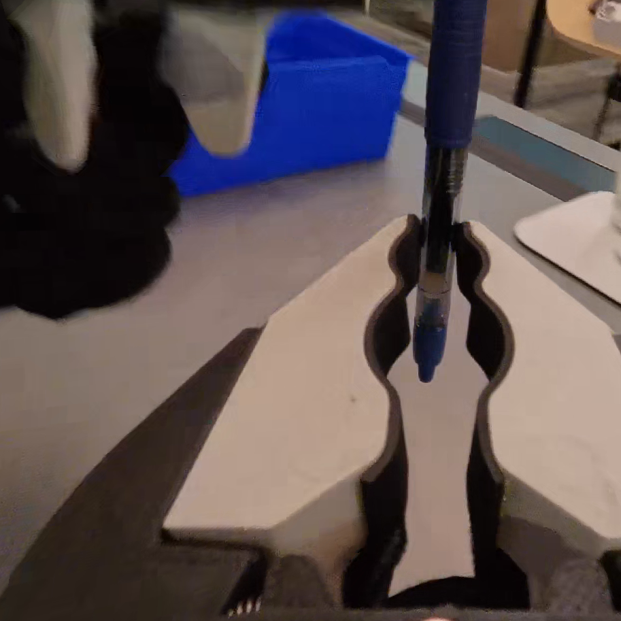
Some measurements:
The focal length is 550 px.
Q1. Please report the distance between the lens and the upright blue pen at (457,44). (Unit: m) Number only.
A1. 0.102

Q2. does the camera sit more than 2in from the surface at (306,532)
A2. yes

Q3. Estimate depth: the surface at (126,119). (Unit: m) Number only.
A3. 0.198

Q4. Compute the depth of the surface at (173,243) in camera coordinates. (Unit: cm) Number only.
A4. 42.3

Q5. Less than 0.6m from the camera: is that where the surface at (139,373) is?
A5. yes

